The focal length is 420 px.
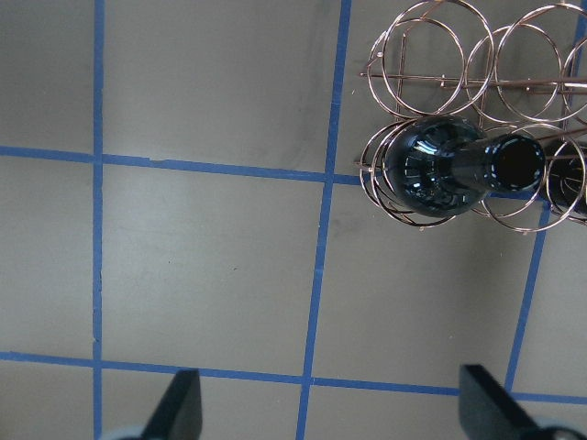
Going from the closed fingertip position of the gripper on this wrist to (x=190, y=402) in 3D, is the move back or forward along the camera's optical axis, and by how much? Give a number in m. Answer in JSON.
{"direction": "back", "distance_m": 0.029}

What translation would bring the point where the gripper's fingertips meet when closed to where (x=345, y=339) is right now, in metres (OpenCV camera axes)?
(0.042, 0.081, 0.328)

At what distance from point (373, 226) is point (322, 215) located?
57mm

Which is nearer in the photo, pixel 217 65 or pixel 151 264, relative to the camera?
pixel 217 65

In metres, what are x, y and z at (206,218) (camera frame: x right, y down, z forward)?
(-0.100, 0.002, 0.460)

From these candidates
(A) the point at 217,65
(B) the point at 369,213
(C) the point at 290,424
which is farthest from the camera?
(C) the point at 290,424

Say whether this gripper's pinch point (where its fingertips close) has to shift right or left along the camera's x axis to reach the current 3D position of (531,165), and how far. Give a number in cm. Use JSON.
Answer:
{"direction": "right", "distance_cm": 9.8}

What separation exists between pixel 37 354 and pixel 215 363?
20.8 centimetres

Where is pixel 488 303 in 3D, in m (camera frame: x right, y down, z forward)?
(0.214, 0.098, 0.479)

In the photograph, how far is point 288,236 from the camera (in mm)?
464

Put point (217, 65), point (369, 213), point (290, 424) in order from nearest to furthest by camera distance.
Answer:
point (217, 65) → point (369, 213) → point (290, 424)

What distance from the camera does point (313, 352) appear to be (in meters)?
0.491

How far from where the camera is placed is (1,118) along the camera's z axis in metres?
0.439

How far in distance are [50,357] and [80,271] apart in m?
0.115

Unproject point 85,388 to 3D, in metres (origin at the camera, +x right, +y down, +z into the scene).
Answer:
(-0.253, 0.203, 0.501)

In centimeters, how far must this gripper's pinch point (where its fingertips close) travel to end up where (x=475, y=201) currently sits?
18.2

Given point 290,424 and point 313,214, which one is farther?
point 290,424

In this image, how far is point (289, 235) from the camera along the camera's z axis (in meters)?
0.464

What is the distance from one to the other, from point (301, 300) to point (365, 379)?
0.410ft

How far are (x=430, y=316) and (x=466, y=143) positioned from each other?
29.3 centimetres

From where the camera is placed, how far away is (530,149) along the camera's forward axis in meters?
0.196

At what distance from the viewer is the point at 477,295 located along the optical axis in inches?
18.79

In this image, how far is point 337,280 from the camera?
47.4cm

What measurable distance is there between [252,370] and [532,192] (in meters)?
0.370

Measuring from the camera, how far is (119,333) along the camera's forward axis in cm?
48.7

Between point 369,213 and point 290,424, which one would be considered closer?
point 369,213

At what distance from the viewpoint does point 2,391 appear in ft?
1.646
